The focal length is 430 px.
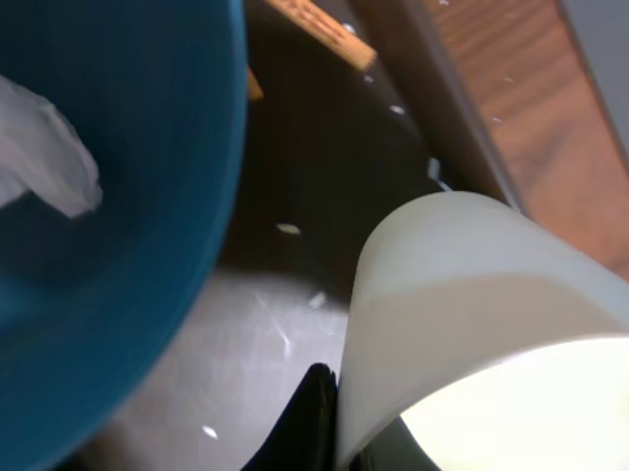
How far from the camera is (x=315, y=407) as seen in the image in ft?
0.235

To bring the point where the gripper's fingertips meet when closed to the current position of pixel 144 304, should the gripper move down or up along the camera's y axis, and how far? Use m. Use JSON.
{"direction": "up", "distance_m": 0.017}

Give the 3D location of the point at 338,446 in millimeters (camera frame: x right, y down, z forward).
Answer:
(4, 32, 64)

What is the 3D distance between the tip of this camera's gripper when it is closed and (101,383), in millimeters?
52

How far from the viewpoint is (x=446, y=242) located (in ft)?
0.294

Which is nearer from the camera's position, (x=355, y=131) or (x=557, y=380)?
(x=557, y=380)

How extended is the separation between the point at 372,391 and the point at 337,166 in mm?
88

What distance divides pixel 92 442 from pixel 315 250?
0.325 ft

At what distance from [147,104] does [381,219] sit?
0.265ft

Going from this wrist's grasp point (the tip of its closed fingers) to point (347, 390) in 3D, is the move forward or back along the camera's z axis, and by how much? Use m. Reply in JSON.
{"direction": "back", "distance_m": 0.022}

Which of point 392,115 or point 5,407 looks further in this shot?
point 392,115

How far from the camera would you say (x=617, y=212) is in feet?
0.545

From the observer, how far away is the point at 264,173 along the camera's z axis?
138 mm

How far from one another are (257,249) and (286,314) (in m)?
0.025

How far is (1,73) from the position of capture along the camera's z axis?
0.120 m

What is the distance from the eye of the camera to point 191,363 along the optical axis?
0.146 m

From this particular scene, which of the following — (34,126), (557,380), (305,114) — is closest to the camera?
(557,380)

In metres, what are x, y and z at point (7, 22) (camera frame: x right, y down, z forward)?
(-0.083, -0.058, 0.119)

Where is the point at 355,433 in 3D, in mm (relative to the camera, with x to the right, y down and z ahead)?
(6, 30, 64)

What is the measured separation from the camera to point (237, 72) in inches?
3.43

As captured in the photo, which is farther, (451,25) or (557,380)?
(451,25)

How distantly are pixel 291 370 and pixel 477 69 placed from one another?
125 mm

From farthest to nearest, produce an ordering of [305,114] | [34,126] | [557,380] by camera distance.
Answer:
[305,114] → [34,126] → [557,380]

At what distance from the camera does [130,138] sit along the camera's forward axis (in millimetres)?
125

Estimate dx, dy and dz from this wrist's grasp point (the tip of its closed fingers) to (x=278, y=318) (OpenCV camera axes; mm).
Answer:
(-16, -5, 53)

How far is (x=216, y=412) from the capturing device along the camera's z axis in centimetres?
15.1

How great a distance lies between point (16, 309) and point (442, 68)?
15.2cm
